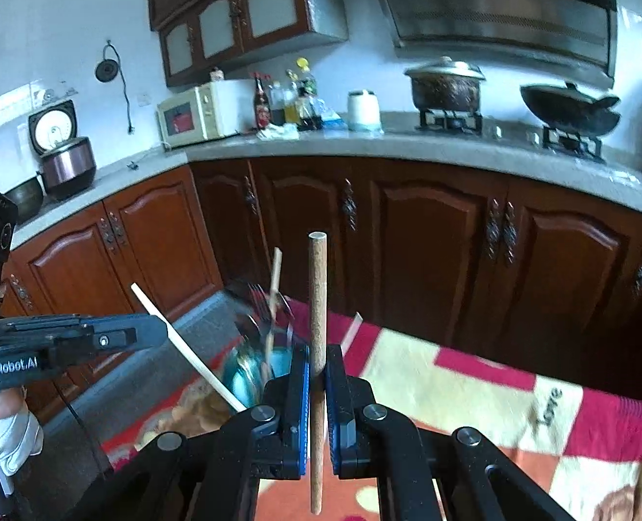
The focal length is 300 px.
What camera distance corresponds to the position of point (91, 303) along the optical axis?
92.1 cm

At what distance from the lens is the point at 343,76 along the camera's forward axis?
1.183 metres

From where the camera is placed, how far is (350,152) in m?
0.745

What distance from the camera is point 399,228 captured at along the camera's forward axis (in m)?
0.792

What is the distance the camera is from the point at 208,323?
4.520 feet

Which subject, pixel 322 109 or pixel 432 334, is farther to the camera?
pixel 322 109

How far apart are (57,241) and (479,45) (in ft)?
5.473

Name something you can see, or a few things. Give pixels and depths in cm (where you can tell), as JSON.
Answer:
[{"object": "teal holder", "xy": [253, 370], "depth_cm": 34.4}, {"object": "counter", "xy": [405, 141], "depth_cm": 64.7}, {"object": "table run dark wooden cabinets", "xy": [429, 243], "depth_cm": 75.9}, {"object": "wok", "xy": [571, 112]}, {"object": "microwave", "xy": [195, 119], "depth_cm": 126.6}, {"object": "brown chopstick", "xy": [318, 312]}]

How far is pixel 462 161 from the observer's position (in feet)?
1.939

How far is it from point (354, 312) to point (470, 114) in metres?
0.773

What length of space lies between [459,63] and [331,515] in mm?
989

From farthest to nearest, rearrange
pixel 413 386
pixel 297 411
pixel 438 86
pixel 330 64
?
pixel 330 64
pixel 438 86
pixel 413 386
pixel 297 411

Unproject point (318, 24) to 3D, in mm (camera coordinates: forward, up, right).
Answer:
(882, 899, 0)

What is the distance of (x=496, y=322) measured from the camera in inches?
28.87

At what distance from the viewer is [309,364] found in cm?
10.5

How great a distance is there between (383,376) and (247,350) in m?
0.205

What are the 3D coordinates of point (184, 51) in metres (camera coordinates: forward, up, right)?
(1.220, 1.151, -0.717)

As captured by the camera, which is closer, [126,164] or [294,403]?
[294,403]
